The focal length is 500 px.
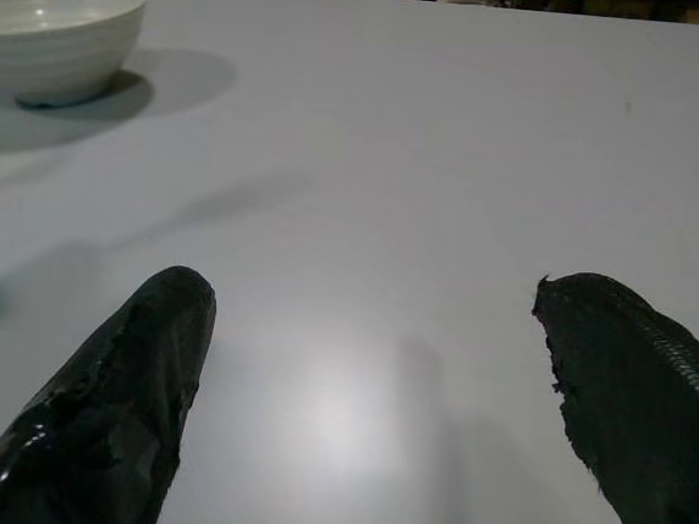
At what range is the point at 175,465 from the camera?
0.265 ft

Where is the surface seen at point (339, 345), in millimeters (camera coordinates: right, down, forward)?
(-4, 31, 188)

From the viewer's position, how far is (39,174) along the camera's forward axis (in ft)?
0.93

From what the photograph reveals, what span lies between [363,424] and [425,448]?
0.069 ft

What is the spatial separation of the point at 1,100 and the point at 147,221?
21.7cm

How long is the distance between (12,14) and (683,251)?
486 millimetres

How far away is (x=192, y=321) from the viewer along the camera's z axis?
89mm

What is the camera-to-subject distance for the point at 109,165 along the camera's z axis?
0.29 metres

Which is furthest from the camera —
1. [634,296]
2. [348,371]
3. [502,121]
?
[502,121]

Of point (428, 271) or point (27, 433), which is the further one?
point (428, 271)

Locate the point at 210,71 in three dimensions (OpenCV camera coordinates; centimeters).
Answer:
(-11.6, -15.8, 41.0)

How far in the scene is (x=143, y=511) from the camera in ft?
0.23

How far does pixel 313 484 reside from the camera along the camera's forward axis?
14.8cm

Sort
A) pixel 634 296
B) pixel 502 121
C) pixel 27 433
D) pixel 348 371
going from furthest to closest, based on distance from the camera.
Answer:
1. pixel 502 121
2. pixel 348 371
3. pixel 634 296
4. pixel 27 433

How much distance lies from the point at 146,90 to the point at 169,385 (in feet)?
1.18

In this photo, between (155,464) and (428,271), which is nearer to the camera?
(155,464)

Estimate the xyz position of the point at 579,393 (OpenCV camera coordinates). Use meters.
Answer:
(0.040, 0.023, 0.088)

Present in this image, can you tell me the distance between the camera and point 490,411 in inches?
6.58

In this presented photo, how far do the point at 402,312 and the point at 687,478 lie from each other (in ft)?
0.46

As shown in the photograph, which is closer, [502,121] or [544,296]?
[544,296]

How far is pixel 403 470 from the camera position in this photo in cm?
15.2

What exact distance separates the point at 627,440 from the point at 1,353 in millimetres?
204

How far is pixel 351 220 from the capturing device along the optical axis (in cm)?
25.0
